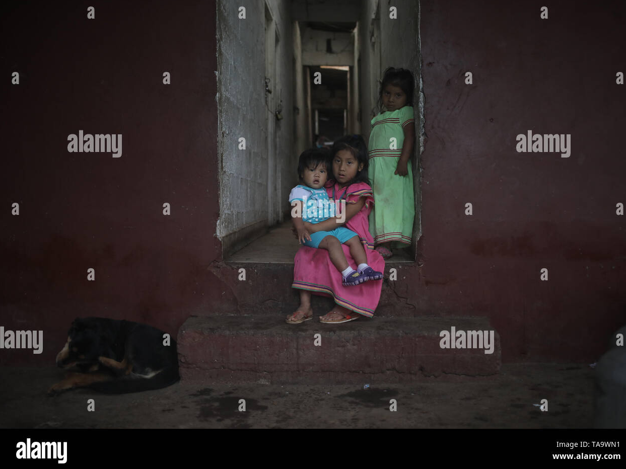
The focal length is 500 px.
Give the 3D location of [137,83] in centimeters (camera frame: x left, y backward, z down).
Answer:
(124, -356, -107)

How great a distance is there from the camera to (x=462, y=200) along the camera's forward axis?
354 cm

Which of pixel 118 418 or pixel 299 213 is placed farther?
pixel 299 213

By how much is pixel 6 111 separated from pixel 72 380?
2002mm

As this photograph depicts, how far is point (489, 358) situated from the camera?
10.5 ft

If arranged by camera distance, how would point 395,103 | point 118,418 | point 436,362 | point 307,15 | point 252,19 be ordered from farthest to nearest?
point 307,15
point 252,19
point 395,103
point 436,362
point 118,418

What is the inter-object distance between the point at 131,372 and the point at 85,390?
0.29 metres

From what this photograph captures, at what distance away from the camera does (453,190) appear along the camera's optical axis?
3547mm

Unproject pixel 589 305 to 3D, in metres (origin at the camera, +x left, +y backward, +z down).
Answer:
(-1.95, -3.54, 0.50)

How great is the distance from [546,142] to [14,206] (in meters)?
3.82

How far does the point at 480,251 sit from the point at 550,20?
1.68 meters

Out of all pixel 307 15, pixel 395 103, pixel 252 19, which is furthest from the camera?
pixel 307 15

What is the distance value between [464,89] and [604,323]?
1.93 m

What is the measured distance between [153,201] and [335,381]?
1775mm

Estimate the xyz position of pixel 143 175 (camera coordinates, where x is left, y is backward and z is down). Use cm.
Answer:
(120, -359, -42)

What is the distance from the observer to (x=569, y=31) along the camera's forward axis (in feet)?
11.4

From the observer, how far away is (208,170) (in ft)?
11.7

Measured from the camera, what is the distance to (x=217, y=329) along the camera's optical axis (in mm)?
3253

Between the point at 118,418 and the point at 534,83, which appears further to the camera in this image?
the point at 534,83

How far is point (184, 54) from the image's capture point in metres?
3.53

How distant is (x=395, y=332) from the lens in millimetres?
3203

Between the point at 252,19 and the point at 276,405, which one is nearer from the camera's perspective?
the point at 276,405

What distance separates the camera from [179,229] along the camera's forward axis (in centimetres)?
359
